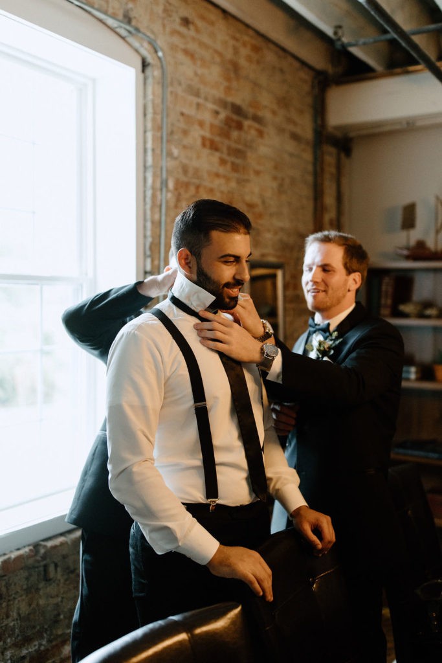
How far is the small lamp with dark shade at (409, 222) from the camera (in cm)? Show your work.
Endpoints: (409, 202), (407, 248)
Real size ≈ 35.9 cm
Size in pixels = √((409 - 407)² + (248 - 202)²) = 46 px
Focal length ≈ 610 px
Depth = focal length × real size / size in pixels = 610 × 35.9 / 46 = 476.1 cm
